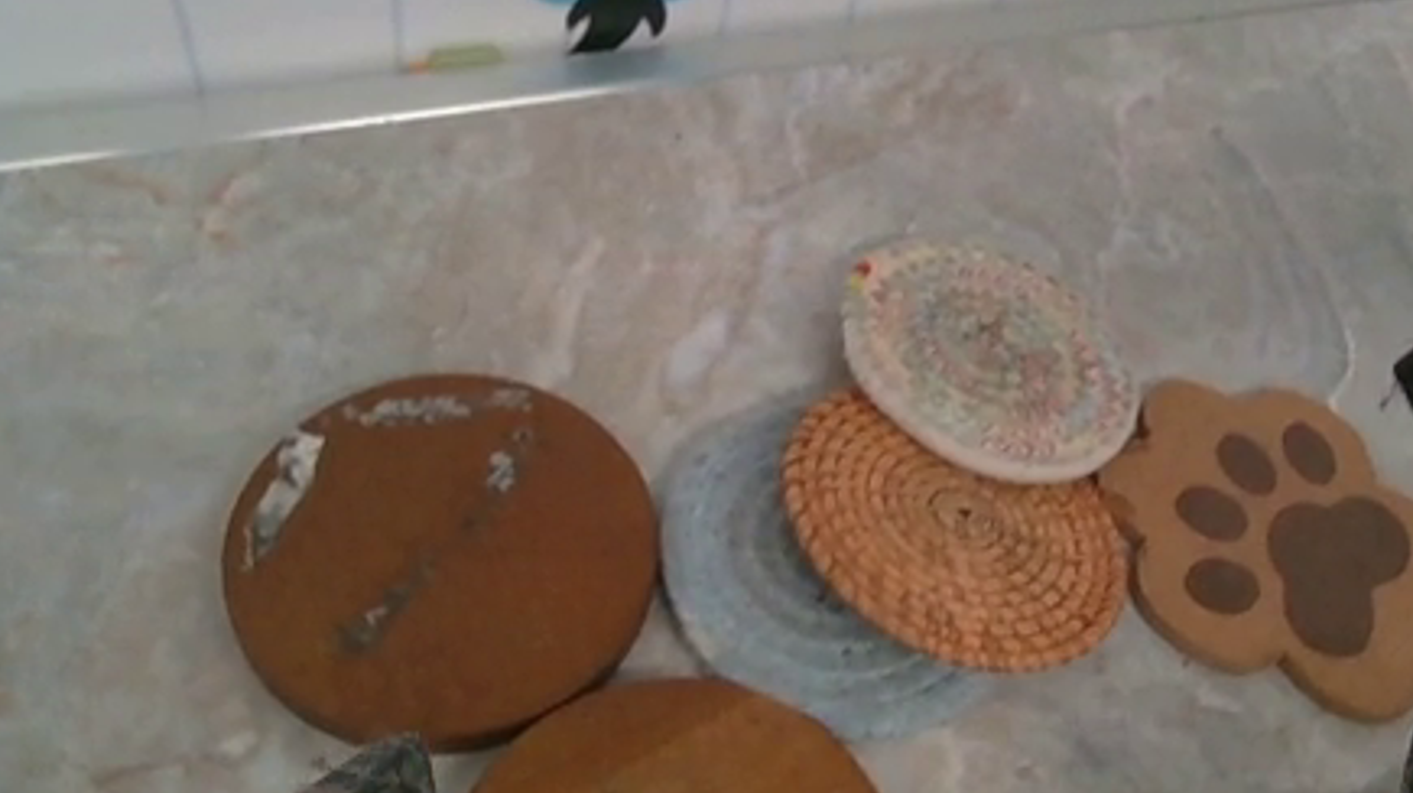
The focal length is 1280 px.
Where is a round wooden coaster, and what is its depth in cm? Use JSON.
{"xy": [443, 541], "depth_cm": 33.4}
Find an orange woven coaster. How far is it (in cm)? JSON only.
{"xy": [985, 573], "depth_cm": 35.6}
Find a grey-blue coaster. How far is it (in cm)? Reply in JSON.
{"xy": [761, 615], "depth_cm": 34.7}
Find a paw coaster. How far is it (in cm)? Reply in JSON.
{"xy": [1281, 557], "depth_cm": 40.0}
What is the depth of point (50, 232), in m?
0.380
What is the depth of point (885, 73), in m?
0.520
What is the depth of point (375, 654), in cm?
31.1
